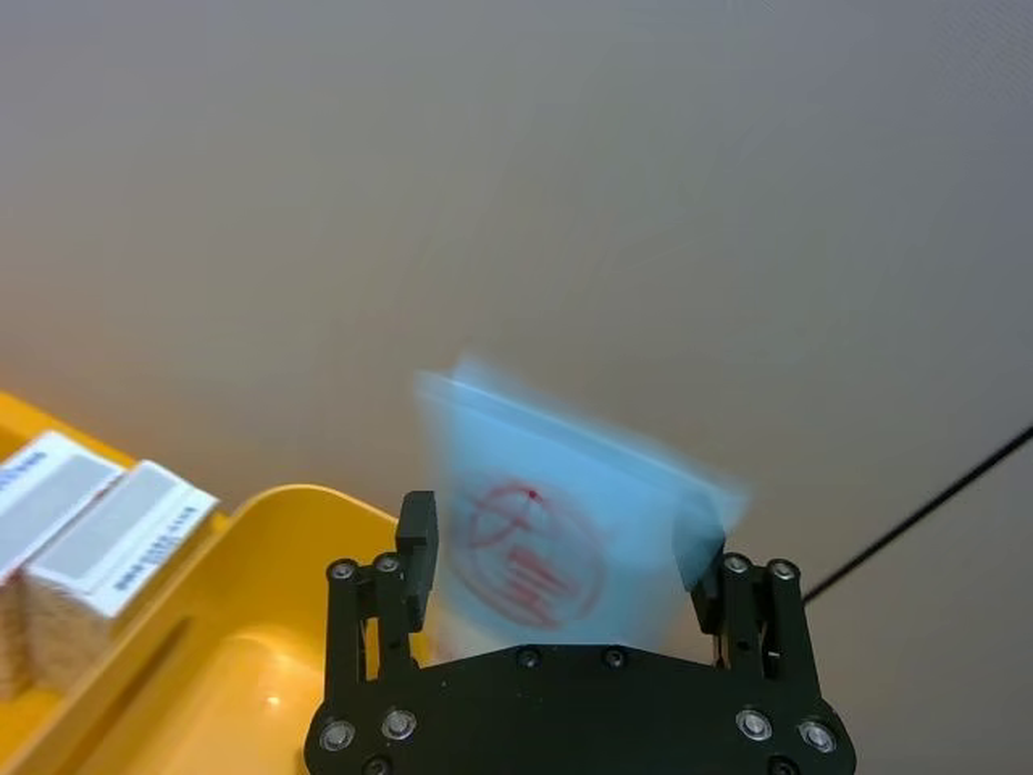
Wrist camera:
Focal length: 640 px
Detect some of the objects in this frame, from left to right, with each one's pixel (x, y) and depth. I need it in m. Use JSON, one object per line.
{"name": "white cardboard box", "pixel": [54, 478], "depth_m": 0.243}
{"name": "white cardboard box", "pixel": [79, 591], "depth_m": 0.220}
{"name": "yellow plastic bin", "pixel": [220, 672], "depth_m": 0.314}

